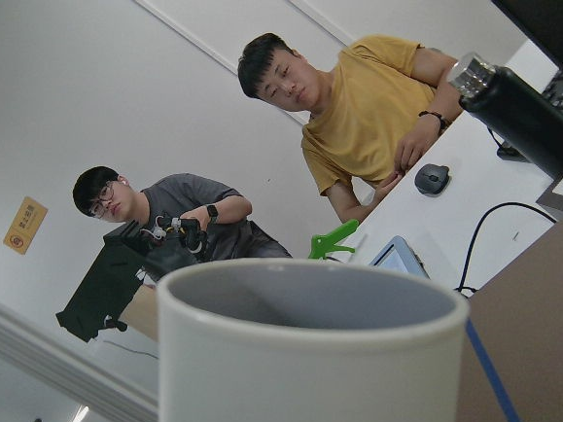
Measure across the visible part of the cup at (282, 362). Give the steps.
Real span: about 7.0 cm
Edges: (160, 362), (459, 362)
Apparent span = 459 - 160 = 299 px
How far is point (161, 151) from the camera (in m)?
2.492
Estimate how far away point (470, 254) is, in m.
0.714
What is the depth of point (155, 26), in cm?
223.2
